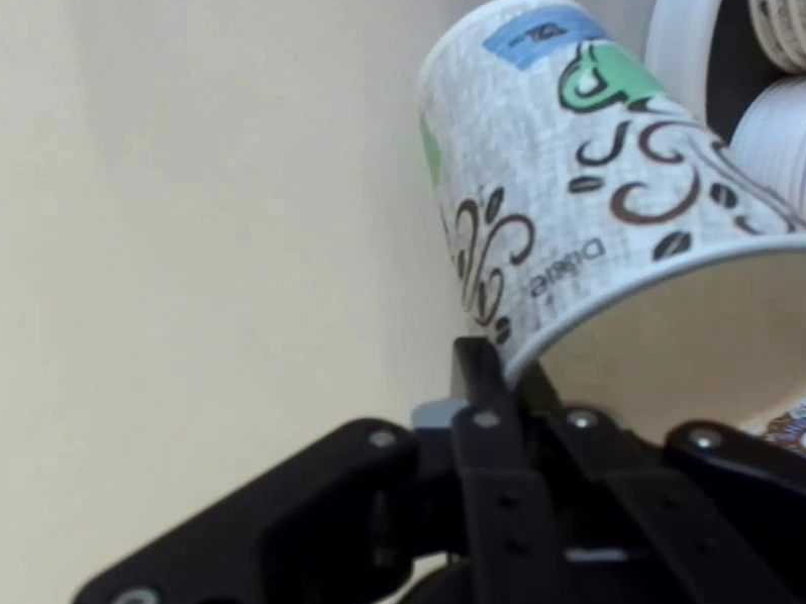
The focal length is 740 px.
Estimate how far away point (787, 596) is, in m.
0.077
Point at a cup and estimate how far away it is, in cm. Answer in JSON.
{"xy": [562, 164], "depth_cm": 15.6}
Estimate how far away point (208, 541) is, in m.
0.095
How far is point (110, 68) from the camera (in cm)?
26.0
